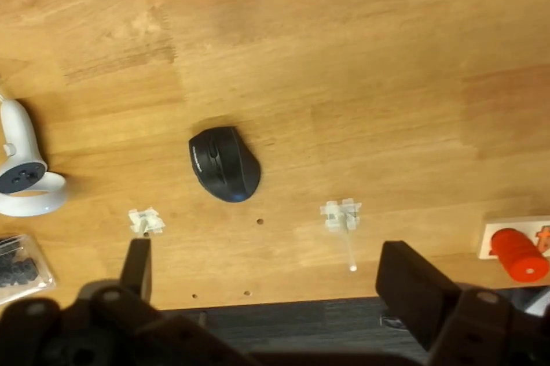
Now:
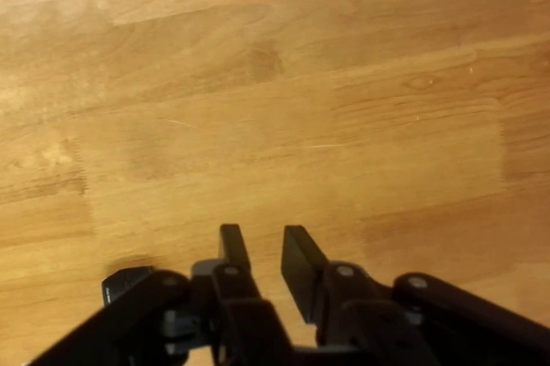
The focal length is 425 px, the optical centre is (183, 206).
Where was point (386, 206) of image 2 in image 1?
[496, 64]
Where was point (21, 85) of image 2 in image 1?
out of view
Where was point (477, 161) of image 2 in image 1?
out of view
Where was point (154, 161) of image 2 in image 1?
[242, 25]
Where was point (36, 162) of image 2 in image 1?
[127, 32]
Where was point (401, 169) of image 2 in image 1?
[524, 20]
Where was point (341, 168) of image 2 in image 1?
[450, 23]
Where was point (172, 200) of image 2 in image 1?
[259, 66]
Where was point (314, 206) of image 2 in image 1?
[411, 67]
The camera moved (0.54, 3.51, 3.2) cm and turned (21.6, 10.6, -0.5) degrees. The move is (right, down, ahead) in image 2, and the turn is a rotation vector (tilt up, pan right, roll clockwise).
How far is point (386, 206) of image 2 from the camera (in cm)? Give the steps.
Match in image 1: (496, 64)
Lens distortion: small
Without the rotation = (496, 64) rotated by (-21.6, -10.6, 0.5) degrees = (378, 237)
Shift in y = 237 - 206 = 31 px
Pixels from centre = 237 - 206 = 31 px
Depth = (focal length × move down - pixels from centre × move ahead) / shift = (425 × 3.51 - 31 × 3.2) / 31 = (1491.75 - 99.2) / 31 = 1392.55 / 31 = 44.9 cm
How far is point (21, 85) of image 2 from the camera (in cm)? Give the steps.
Match in image 1: out of view, so can't triangulate
Estimated depth ≈ 41.7 cm
